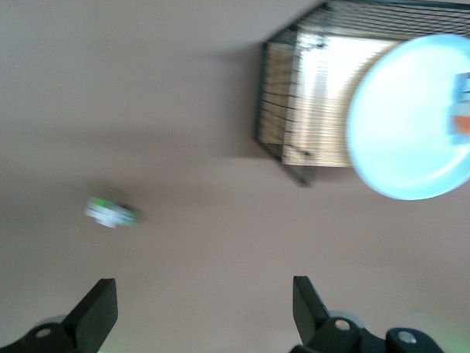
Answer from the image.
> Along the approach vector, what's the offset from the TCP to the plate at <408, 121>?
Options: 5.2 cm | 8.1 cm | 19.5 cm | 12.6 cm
19.5 cm
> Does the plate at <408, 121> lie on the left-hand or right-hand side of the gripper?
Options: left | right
right
